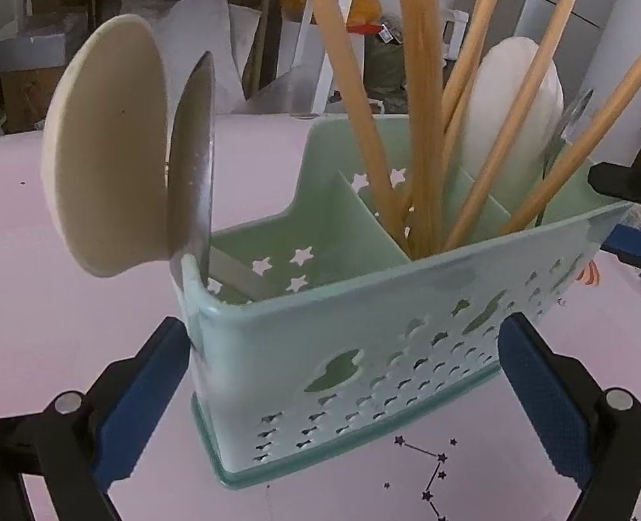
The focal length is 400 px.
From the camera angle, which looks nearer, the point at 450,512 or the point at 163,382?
the point at 163,382

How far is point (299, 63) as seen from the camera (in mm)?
1400

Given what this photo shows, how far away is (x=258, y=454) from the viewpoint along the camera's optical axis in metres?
0.15

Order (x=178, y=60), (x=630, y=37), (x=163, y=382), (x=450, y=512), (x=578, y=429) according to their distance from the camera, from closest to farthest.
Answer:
1. (x=578, y=429)
2. (x=163, y=382)
3. (x=450, y=512)
4. (x=178, y=60)
5. (x=630, y=37)

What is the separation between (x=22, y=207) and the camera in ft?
0.80

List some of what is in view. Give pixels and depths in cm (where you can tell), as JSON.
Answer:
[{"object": "metal spoon", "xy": [193, 163]}, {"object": "white spoon", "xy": [492, 95]}, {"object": "mint green utensil caddy", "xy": [384, 318], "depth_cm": 9.9}, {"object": "beige spoon", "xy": [106, 150]}]

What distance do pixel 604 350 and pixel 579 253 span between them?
19.0cm

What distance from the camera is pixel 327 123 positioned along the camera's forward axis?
147mm

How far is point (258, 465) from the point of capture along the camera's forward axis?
16.5 cm

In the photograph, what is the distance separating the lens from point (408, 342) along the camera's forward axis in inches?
4.74

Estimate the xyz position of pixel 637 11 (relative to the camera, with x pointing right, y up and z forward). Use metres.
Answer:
(1.612, 1.216, 1.221)

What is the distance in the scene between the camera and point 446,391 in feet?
0.67

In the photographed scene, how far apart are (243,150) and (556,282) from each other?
29.7 cm

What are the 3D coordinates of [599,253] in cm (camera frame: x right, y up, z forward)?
(31.6, -0.1, 37.2)

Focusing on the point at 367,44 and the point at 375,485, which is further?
the point at 367,44

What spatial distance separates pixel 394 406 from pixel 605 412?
0.407ft

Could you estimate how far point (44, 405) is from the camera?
16.0cm

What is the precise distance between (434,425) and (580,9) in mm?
2081
